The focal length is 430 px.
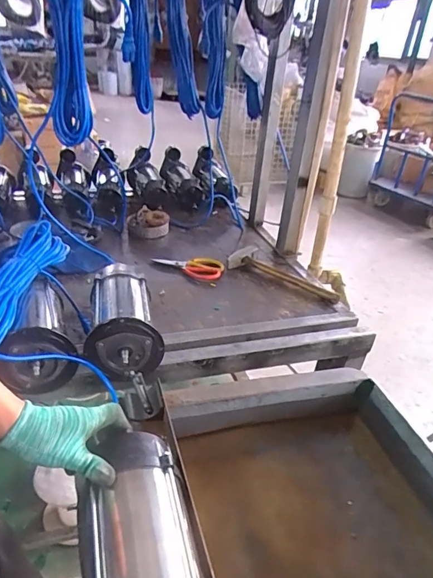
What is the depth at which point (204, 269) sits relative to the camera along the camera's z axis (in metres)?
1.184

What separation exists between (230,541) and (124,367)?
0.357 meters

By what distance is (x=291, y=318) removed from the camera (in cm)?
100.9

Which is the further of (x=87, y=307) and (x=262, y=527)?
(x=87, y=307)

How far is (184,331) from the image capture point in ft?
3.054

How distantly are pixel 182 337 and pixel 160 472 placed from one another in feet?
1.465

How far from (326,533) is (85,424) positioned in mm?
494

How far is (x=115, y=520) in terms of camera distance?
44.4 centimetres

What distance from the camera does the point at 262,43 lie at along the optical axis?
975 mm

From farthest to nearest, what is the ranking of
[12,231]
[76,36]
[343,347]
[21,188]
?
1. [21,188]
2. [12,231]
3. [343,347]
4. [76,36]

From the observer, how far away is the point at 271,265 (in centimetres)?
122.8

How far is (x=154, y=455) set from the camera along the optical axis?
1.656 ft

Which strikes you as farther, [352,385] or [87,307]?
[87,307]

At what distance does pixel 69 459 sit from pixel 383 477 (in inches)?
23.60

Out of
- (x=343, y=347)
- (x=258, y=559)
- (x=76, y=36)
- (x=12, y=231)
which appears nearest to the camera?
(x=258, y=559)

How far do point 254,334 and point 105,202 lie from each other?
0.888m

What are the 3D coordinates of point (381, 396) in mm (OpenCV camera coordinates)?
(321, 217, 826)

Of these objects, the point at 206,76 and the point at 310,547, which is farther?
the point at 206,76

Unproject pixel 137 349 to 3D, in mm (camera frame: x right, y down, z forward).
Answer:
(-146, 117, 765)

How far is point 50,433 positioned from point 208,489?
378 millimetres

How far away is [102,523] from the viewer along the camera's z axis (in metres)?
0.439

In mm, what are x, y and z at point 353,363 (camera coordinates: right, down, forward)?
(314, 180, 987)

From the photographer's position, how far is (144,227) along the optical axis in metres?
1.372
